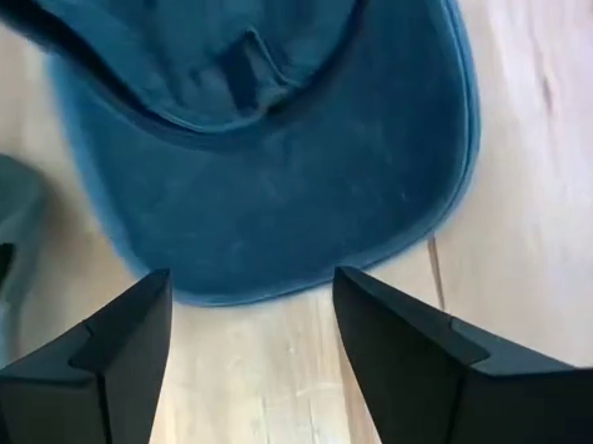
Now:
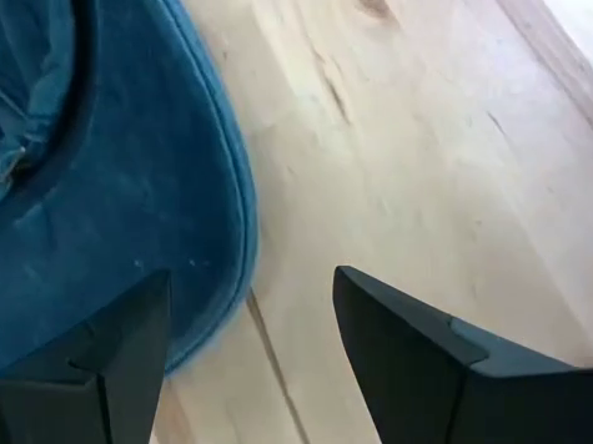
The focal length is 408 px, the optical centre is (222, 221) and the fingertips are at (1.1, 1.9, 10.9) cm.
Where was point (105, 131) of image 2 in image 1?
[352, 86]
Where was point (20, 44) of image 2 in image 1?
[285, 8]
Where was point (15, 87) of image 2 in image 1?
[270, 41]
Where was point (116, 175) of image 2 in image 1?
[354, 121]
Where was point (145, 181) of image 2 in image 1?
[378, 129]
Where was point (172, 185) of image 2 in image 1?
[402, 136]
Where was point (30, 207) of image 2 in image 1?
[275, 132]
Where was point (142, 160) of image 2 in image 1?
[381, 113]
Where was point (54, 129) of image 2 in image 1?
[312, 78]
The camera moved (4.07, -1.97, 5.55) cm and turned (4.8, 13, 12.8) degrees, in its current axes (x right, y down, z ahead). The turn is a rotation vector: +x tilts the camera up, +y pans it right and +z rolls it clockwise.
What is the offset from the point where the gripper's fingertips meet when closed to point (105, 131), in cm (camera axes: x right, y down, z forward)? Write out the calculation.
In image 1: (352, 86)
Lens distortion: small
With the camera's turn undone = (352, 86) rotated by (-4.8, -13, -12.8) degrees = (227, 113)
Shift in x = 227 − 105 = 122 px
Pixels from centre = 227 − 222 = 5 px
Depth = (focal length × move right − pixels from centre × move ahead) ÷ shift = (408 × 4.07 − 5 × 5.55) ÷ 122 = (1660.56 − 27.75) ÷ 122 = 1632.81 ÷ 122 = 13.4 cm
Right of the camera = (x − centre x) × depth ÷ focal length = (105 − 222) × 13.4 ÷ 408 = -3.8 cm
Down from the camera = (y − centre y) × depth ÷ focal length = (131 − 221) × 13.4 ÷ 408 = -3.0 cm
Offset = (right, down, depth) − fingertips = (-3.8, -3.0, 13.4) − (1.1, 1.9, 10.9) = (-4.9, -4.9, 2.5) cm
Would closing now pinch that exact spot? no
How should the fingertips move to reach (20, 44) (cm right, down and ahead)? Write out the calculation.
In image 1: (285, 8)
Lens distortion: small
With the camera's turn undone = (285, 8) rotated by (-4.8, -13, -12.8) degrees = (149, 51)
Shift in x = 149 − 20 = 129 px
Pixels from centre = 149 − 222 = -73 px
Depth = (focal length × move right − pixels from centre × move ahead) ÷ shift = (408 × 4.07 − (-73) × 5.55) ÷ 129 = (1660.56 − (-405.15)) ÷ 129 = 2065.71 ÷ 129 = 16.0 cm
Right of the camera = (x − centre x) × depth ÷ focal length = (20 − 222) × 16.0 ÷ 408 = -7.9 cm
Down from the camera = (y − centre y) × depth ÷ focal length = (44 − 221) × 16.0 ÷ 408 = -6.9 cm
Offset = (right, down, depth) − fingertips = (-7.9, -6.9, 16.0) − (1.1, 1.9, 10.9) = (-9.0, -8.8, 5.1) cm
Would closing now pinch that exact spot? no
